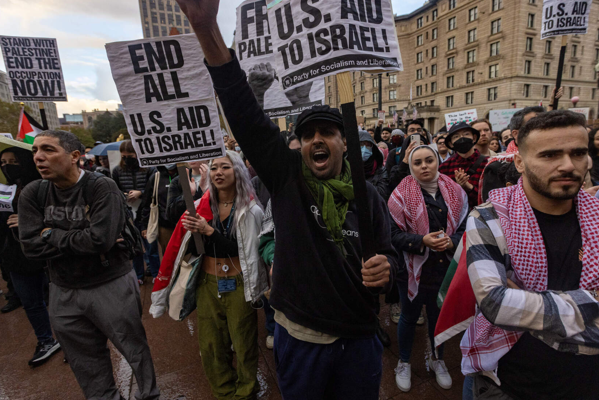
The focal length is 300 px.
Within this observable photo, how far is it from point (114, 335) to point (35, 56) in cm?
511

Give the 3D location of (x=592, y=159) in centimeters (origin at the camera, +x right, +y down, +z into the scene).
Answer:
(374, -52, 367)

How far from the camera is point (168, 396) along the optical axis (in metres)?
2.95

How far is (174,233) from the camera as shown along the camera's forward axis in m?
2.71

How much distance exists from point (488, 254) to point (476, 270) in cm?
11

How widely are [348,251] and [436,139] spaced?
438 centimetres

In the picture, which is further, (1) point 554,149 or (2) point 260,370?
(2) point 260,370

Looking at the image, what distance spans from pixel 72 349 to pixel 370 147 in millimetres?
3515

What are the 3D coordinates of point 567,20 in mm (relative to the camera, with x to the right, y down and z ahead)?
(3686, -2461, 3966)

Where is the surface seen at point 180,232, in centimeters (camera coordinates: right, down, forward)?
(-102, 28, 269)

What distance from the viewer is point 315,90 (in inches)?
160

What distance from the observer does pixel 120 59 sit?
224 cm

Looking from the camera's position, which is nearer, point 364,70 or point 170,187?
point 364,70

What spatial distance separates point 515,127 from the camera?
374 centimetres

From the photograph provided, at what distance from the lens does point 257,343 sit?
8.83ft

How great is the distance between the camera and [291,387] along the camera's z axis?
173 cm

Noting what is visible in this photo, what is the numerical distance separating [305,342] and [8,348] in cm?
429

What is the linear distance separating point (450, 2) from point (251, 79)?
163 ft

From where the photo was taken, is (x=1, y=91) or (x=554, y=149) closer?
(x=554, y=149)

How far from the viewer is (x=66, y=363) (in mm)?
3488

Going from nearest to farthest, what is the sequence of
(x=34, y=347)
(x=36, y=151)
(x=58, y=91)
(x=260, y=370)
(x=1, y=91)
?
1. (x=36, y=151)
2. (x=260, y=370)
3. (x=34, y=347)
4. (x=58, y=91)
5. (x=1, y=91)

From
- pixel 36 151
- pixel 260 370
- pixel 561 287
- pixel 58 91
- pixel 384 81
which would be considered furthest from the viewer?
pixel 384 81

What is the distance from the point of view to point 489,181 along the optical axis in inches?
117
